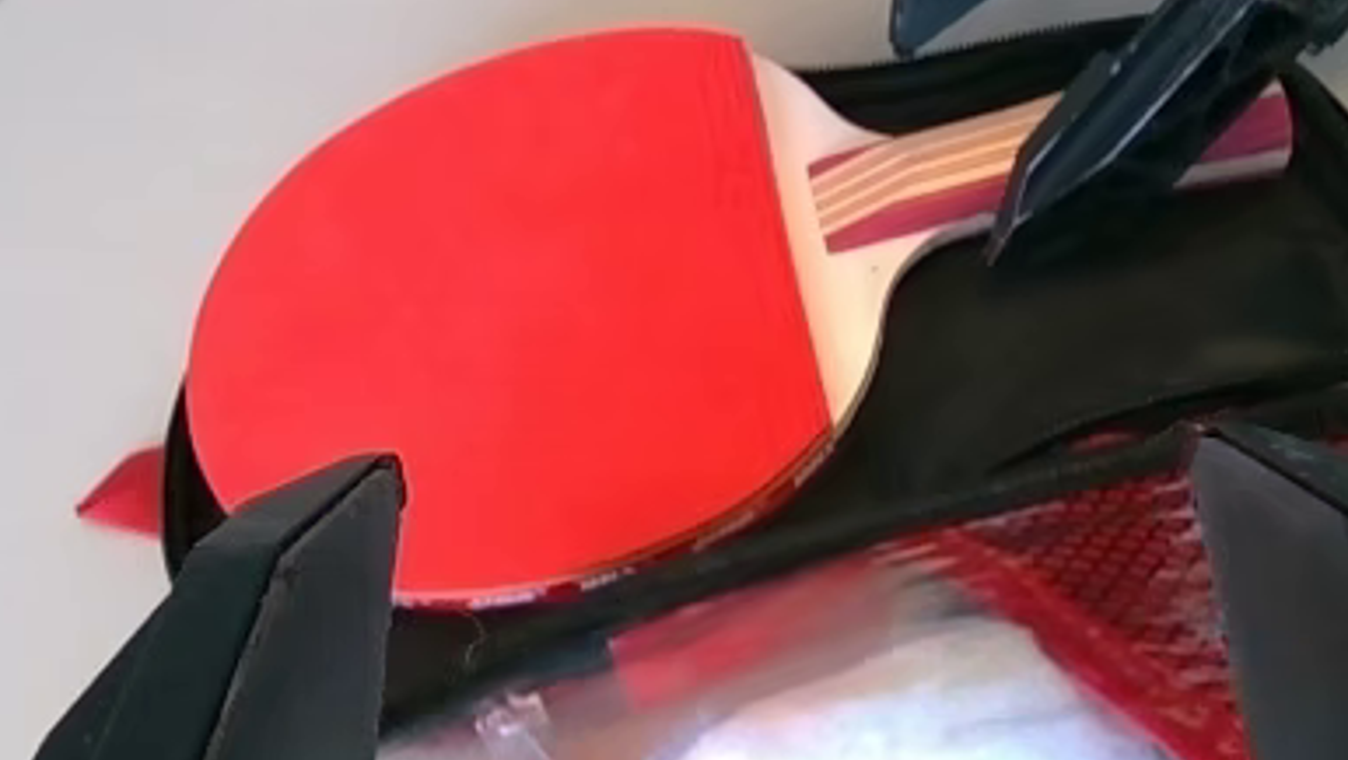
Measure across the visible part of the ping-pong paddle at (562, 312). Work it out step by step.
Real size ≈ 17.5 cm
Edges: (194, 435), (1011, 163)
Size in the image = √((1011 − 194)² + (435 − 163)²) = 861 px
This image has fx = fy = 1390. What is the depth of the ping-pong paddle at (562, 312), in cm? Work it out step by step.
Distance = focal length × real size / size in the image = 1390 × 17.5 / 861 = 28.3 cm
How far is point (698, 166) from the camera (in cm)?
29.5
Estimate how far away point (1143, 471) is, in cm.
22.1
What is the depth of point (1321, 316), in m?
0.257
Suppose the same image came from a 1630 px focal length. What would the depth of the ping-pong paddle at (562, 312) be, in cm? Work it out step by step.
Distance = focal length × real size / size in the image = 1630 × 17.5 / 861 = 33.1 cm
